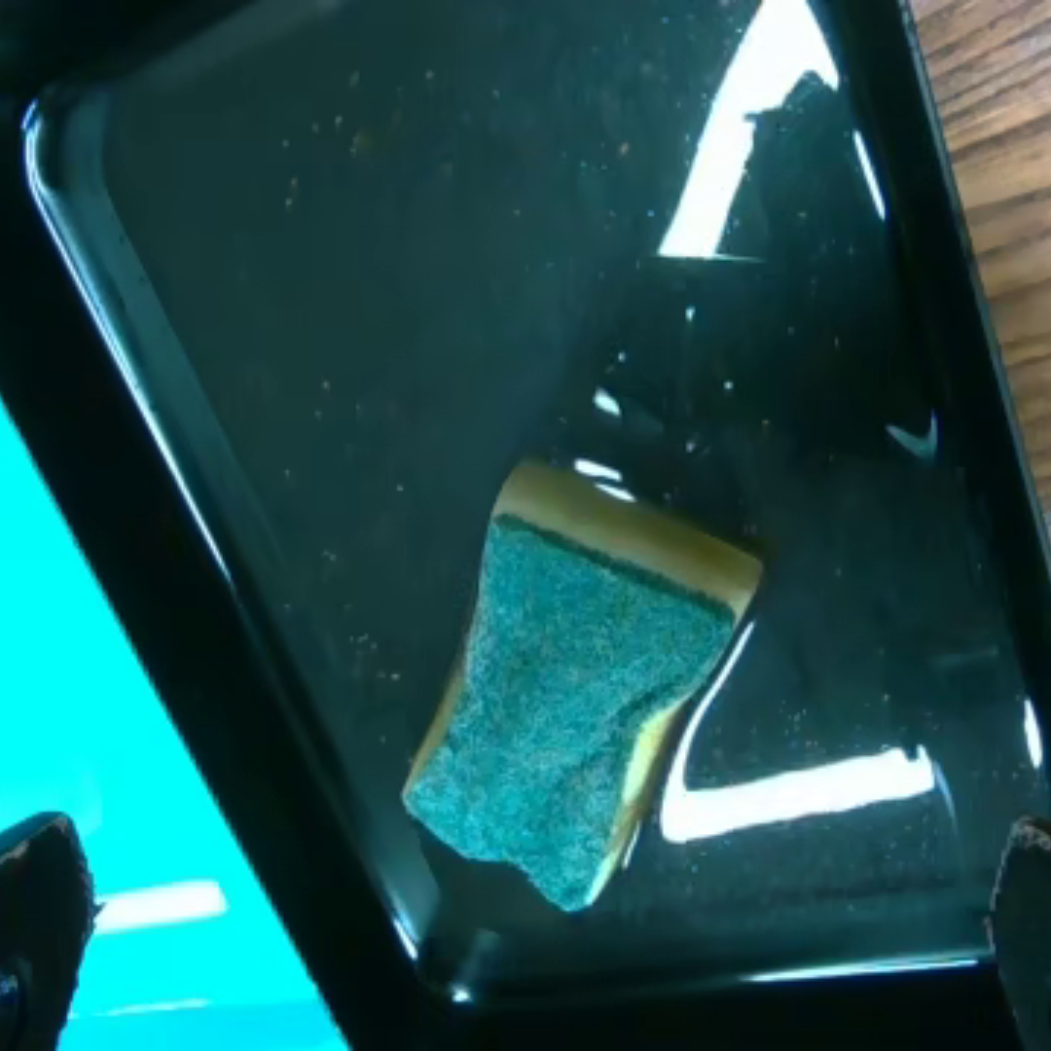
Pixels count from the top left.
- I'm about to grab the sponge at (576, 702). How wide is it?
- 1.9 inches
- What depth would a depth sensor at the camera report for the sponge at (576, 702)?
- 8.0 inches
